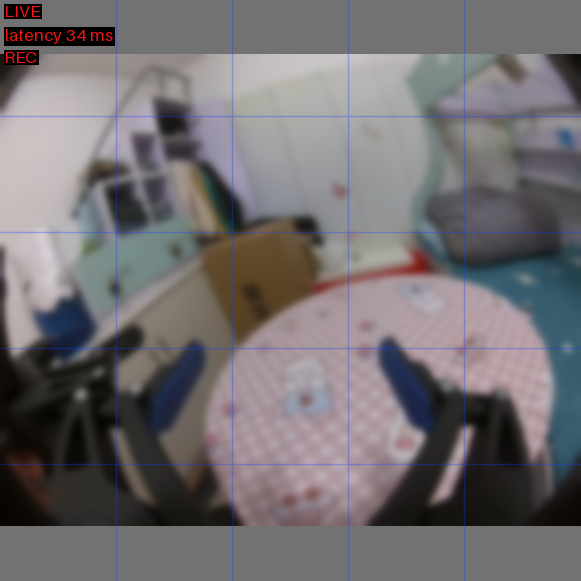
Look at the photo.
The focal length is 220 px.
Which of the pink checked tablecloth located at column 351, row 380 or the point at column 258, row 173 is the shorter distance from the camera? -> The pink checked tablecloth located at column 351, row 380
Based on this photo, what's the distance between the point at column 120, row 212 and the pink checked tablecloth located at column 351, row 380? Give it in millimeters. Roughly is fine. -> 1088 mm
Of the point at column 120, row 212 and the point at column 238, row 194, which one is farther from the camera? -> The point at column 238, row 194
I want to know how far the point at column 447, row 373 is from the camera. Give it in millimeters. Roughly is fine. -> 230 mm
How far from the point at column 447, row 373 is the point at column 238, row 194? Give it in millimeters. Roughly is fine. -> 1658 mm
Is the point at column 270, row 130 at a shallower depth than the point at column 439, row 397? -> No
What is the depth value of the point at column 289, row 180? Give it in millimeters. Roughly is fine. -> 1539 mm
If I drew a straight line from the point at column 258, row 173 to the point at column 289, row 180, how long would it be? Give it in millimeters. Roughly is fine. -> 250 mm
